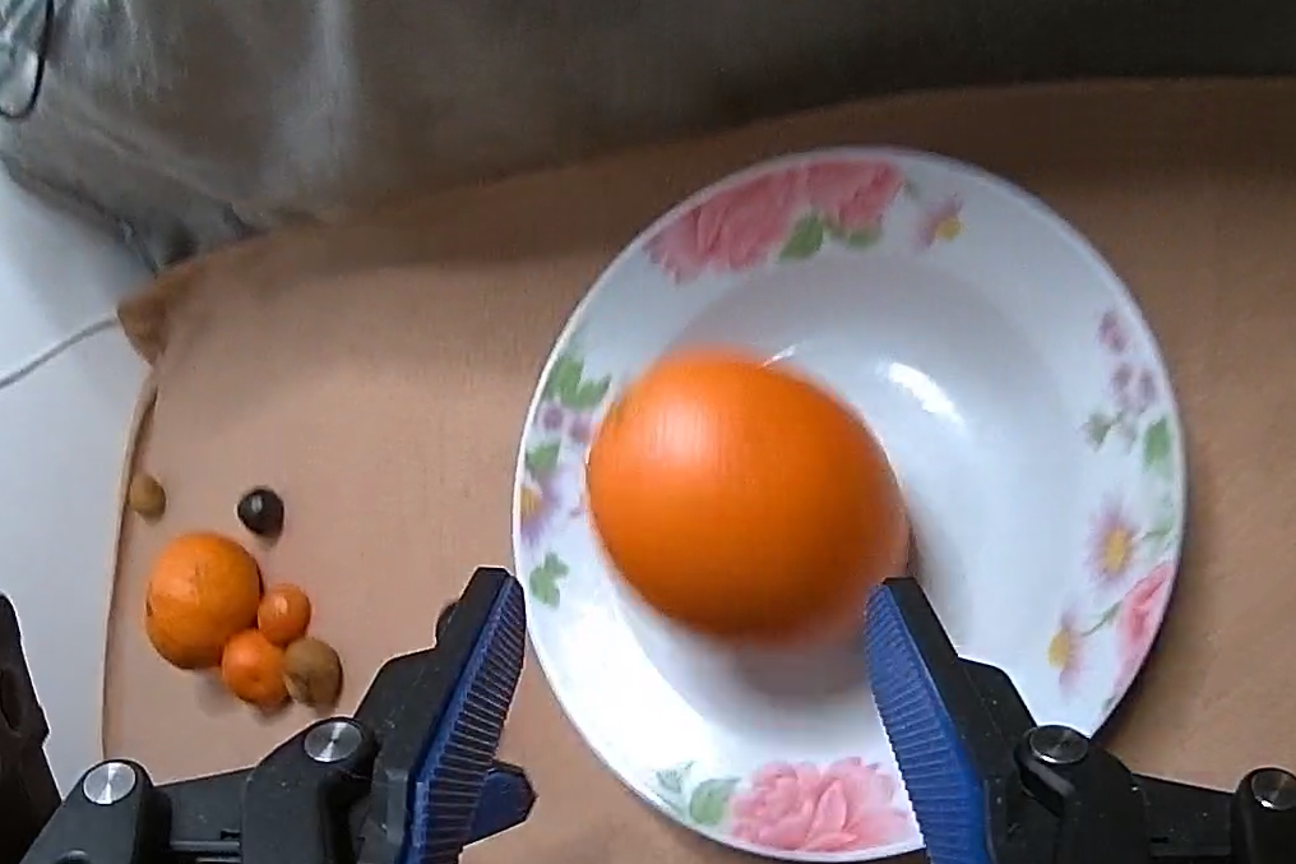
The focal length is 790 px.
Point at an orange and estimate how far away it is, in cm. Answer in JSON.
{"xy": [744, 491], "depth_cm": 15.0}
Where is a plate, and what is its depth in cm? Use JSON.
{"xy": [1013, 402], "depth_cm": 18.1}
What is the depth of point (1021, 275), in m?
0.175
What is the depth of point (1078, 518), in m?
0.161
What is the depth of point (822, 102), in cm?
21.6
